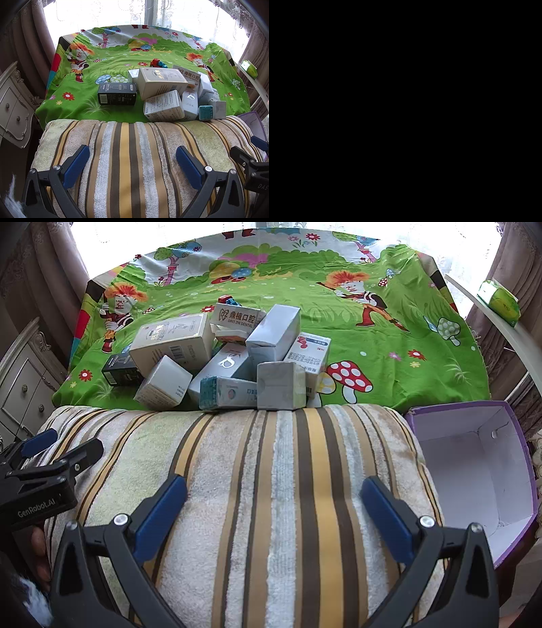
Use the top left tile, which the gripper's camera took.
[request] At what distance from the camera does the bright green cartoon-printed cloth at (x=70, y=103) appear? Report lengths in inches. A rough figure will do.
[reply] 9 inches
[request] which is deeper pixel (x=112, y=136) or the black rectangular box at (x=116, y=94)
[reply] the black rectangular box at (x=116, y=94)
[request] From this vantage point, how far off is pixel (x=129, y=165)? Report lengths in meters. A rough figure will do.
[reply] 0.10 meters
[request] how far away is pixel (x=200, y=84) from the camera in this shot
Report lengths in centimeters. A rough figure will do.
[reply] 21 centimeters
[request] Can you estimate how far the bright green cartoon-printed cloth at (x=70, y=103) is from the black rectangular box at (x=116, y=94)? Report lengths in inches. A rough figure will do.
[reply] 5 inches
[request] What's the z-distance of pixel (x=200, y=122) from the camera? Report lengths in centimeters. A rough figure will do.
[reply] 16 centimeters
